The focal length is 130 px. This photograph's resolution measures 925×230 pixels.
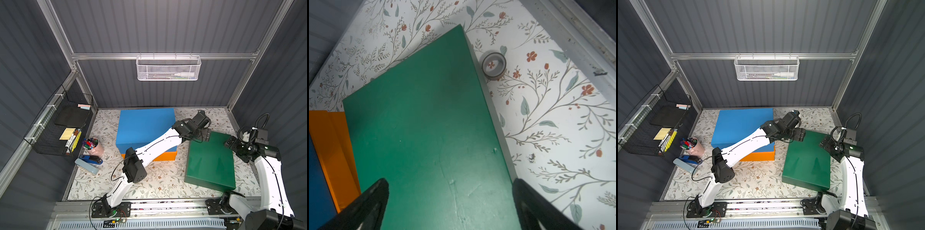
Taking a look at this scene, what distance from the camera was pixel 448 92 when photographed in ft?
0.591

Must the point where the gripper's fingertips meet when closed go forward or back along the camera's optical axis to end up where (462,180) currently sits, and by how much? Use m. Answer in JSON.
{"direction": "forward", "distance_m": 0.077}

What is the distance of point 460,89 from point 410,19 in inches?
10.87

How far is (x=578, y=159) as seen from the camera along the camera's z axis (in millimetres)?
229

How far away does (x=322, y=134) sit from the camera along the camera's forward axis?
276 mm

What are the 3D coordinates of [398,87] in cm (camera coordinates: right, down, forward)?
(-10.4, -4.3, 20.1)

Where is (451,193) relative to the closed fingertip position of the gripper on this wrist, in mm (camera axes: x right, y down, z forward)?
(-9, 51, 81)

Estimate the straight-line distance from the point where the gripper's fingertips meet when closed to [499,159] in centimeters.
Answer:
8.4

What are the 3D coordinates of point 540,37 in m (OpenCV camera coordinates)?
(0.137, -0.128, 0.240)

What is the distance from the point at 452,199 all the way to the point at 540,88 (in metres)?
0.224

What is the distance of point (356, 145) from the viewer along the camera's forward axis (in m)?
0.224

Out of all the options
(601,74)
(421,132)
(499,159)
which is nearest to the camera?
(499,159)

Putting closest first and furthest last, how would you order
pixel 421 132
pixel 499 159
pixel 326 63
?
pixel 499 159 < pixel 421 132 < pixel 326 63

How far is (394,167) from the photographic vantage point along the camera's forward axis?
0.201 meters

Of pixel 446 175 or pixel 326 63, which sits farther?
pixel 326 63

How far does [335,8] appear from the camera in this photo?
0.373m

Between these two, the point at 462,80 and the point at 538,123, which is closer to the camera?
the point at 462,80

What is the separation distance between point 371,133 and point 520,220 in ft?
0.774

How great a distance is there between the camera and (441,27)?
29.4 centimetres

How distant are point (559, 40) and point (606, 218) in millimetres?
274

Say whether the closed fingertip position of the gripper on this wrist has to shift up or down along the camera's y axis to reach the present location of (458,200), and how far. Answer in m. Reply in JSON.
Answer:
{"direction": "down", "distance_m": 0.057}

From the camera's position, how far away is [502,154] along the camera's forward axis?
6.36 inches

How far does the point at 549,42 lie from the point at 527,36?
38 millimetres

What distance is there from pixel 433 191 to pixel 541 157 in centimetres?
19.4

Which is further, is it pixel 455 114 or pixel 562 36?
pixel 562 36

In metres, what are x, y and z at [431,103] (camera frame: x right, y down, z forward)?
(-0.047, -0.016, 0.186)

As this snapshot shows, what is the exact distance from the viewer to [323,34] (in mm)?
404
